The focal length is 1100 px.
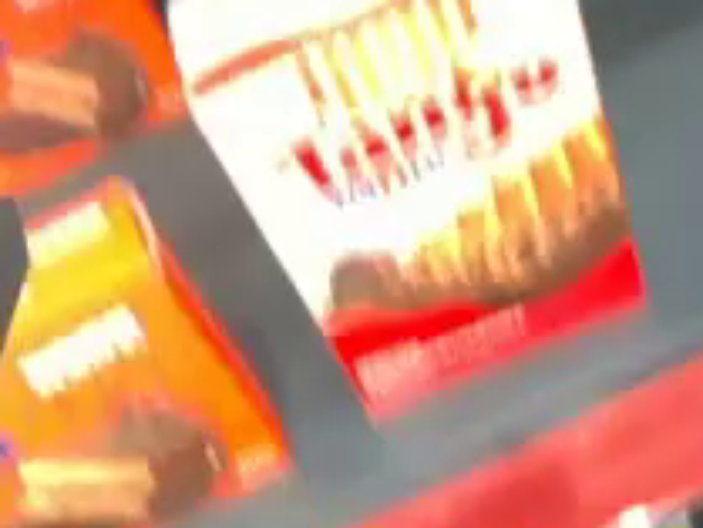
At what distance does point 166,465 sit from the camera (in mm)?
333

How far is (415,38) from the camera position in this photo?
26.0cm

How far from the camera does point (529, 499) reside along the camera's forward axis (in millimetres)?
333

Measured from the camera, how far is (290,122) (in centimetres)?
25.9

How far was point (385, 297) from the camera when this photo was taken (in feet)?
1.029

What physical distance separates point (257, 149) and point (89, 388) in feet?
0.284

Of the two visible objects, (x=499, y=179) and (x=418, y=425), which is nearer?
(x=499, y=179)

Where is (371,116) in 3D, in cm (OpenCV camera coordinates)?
(0.5, -3.6, 26.9)

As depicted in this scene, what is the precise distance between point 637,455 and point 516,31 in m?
0.139

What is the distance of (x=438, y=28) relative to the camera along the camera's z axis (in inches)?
10.24

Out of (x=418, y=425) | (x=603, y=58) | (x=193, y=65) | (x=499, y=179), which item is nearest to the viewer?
(x=193, y=65)

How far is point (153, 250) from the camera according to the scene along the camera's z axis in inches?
11.47

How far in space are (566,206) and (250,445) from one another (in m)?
0.121

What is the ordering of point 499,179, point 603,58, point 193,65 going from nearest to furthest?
point 193,65
point 499,179
point 603,58

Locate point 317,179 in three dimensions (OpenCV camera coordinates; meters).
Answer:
(-0.008, -0.021, 0.274)

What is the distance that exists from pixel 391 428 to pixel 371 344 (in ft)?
0.119

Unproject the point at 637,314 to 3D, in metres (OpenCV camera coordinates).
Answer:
(0.090, 0.016, 0.347)

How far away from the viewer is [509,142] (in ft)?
0.955

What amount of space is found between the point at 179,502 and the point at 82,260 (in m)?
0.095

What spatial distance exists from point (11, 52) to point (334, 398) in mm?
224

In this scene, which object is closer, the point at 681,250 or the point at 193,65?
the point at 193,65

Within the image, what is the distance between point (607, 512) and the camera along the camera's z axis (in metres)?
0.337
